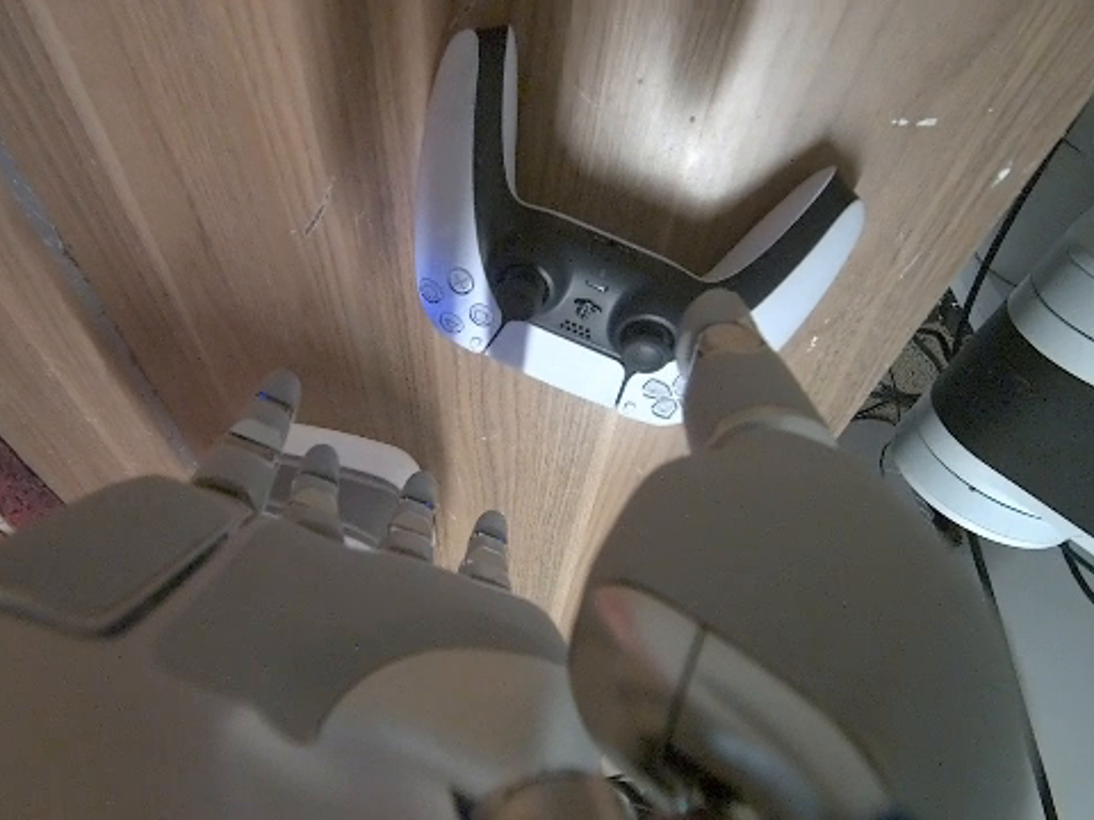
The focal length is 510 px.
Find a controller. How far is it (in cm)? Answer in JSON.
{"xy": [548, 294], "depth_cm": 19.1}
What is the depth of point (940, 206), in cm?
17.9
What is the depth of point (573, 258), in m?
0.18
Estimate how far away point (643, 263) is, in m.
0.18
